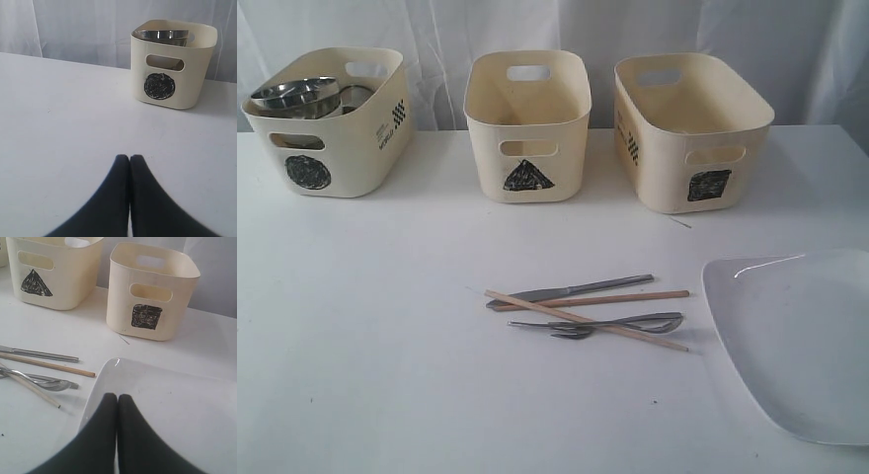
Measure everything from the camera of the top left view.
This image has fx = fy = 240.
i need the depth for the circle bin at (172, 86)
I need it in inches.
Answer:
19.5 in
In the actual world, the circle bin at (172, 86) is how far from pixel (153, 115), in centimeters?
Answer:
7.1 cm
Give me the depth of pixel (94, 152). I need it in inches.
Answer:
15.6 in
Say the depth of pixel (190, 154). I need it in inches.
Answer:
16.0 in
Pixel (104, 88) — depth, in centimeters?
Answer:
61.3 cm
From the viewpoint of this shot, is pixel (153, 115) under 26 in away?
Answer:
Yep
